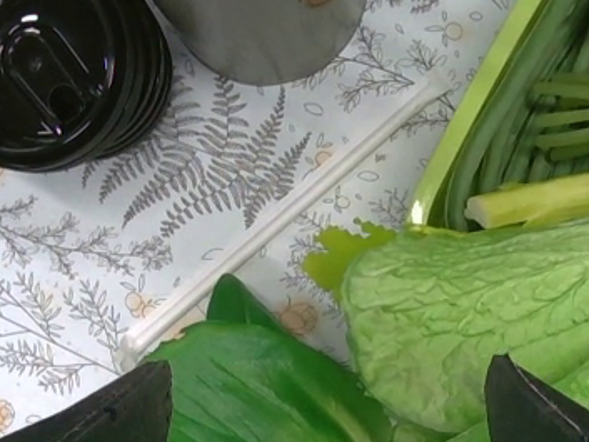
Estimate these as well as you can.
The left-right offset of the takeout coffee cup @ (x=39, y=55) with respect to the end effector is 4.8 in to the left.
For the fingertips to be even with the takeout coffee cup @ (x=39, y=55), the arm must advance 6.5 in.
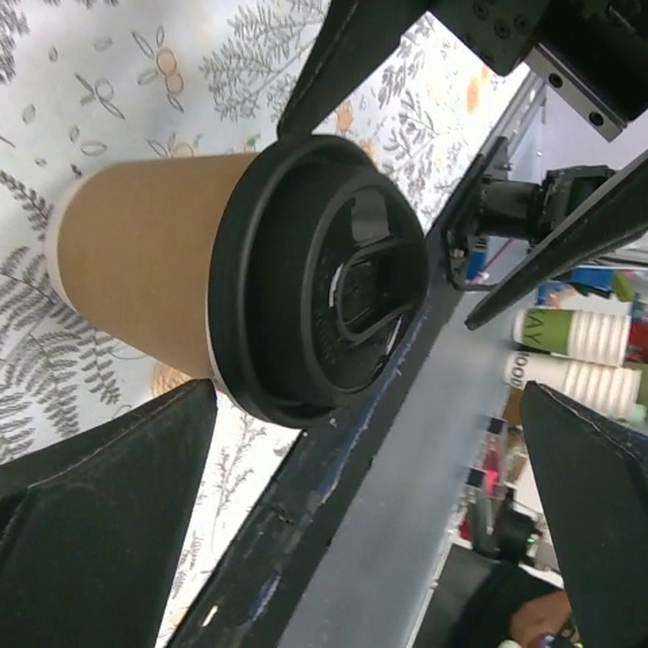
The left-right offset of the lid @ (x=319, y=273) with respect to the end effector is 0.5 in to the left.
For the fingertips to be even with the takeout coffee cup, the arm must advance 0.4 in.
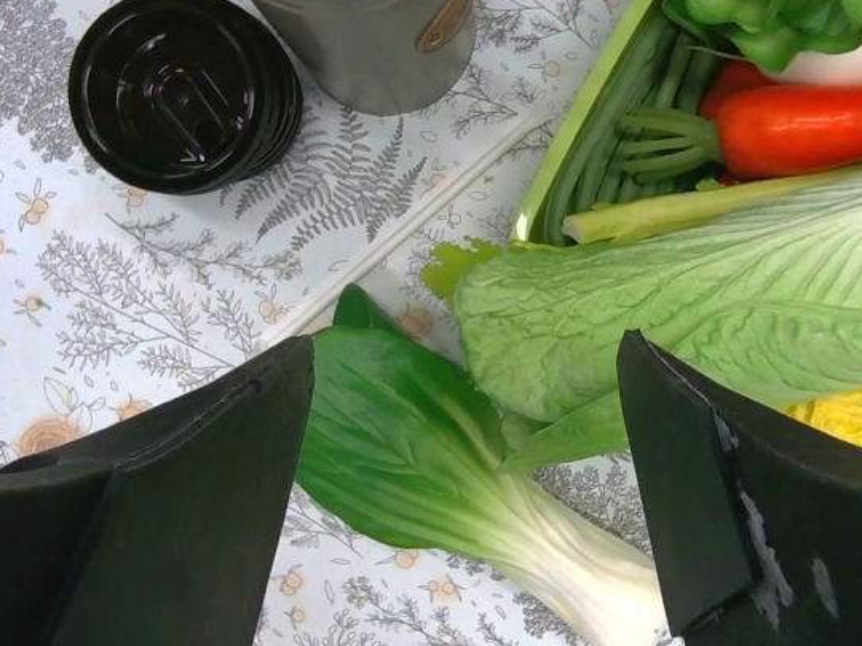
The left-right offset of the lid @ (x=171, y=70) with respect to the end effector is 5.5 in to the left.
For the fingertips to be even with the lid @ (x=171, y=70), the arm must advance 6.9 in.
